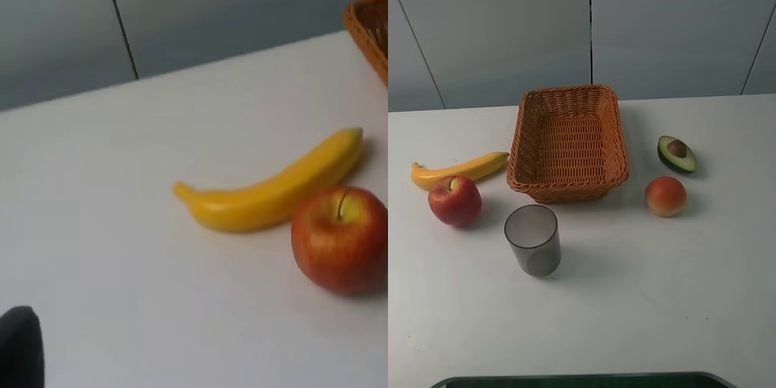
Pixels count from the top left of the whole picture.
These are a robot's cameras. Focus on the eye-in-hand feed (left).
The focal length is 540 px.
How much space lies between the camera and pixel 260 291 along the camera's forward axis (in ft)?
1.51

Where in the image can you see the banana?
[271,194]

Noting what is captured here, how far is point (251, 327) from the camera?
0.44 m

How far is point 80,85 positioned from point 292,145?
33.9 cm

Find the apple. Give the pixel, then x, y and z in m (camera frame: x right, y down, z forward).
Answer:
(343, 238), at (0.110, 0.033, 0.400)

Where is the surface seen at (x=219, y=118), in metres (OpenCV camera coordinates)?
(0.029, -0.085, 0.614)

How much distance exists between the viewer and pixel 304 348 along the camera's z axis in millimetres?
422

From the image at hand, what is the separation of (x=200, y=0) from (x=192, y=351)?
0.46 m

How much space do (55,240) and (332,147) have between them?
0.28 metres

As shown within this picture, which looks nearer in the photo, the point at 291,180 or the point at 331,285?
the point at 331,285

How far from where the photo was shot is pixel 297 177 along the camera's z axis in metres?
0.50

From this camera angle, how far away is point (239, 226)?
1.620 feet

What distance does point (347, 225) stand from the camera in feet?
1.34

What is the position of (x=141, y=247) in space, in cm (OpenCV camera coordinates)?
(-5.0, 5.1, 51.3)

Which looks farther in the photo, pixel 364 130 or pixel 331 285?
pixel 364 130

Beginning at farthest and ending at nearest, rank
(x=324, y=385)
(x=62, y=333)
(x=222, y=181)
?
(x=222, y=181) → (x=62, y=333) → (x=324, y=385)

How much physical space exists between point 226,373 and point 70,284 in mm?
169

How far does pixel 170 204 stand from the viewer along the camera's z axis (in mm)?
542

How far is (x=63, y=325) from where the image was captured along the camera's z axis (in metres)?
0.47
